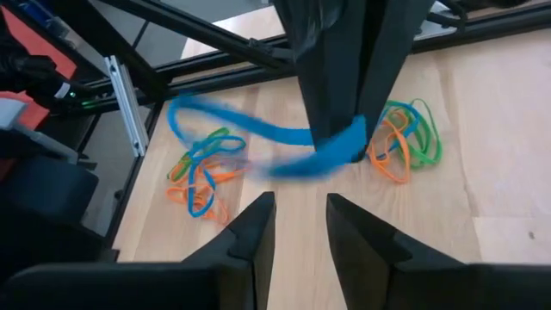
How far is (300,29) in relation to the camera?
8.6 cm

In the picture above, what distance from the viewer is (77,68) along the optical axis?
2.064 metres

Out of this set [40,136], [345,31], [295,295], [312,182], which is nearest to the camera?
[345,31]

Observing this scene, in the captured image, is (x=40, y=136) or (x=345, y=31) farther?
(x=40, y=136)

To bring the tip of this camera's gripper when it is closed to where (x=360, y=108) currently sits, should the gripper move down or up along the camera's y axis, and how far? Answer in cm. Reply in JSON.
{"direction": "up", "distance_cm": 3.2}

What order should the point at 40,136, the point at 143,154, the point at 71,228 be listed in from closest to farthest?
the point at 143,154 < the point at 71,228 < the point at 40,136

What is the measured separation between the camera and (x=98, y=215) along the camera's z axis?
151.3 centimetres

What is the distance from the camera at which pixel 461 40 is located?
32.8 cm

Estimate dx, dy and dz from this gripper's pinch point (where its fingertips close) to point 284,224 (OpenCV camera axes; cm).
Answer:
(-0.2, 5.5, 19.2)

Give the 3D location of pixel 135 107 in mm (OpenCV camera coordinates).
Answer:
(-218, -76, 430)

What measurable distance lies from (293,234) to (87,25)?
0.373 meters

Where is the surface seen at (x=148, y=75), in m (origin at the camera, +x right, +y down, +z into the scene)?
(-0.203, -0.129, 0.441)

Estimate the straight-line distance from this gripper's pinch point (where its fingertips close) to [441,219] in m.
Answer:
0.203

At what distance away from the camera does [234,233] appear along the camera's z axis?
7.0 centimetres

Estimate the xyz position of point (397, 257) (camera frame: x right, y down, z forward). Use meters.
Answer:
(0.027, 0.022, 0.061)

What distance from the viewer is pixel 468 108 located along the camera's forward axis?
0.292 meters

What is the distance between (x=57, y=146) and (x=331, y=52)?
4.394 feet

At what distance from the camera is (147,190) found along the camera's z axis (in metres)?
0.398

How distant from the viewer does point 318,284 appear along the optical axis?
261 millimetres

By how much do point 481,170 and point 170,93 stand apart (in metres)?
0.446

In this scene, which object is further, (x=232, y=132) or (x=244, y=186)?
(x=232, y=132)

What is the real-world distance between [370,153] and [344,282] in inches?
9.21

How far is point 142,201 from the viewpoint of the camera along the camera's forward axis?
1.283 feet

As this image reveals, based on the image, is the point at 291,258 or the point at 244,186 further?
the point at 244,186

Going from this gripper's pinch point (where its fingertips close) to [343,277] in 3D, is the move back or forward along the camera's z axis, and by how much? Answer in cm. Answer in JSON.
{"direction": "back", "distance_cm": 2.3}

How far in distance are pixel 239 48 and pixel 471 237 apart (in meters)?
0.332

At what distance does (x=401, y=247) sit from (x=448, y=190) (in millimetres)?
236
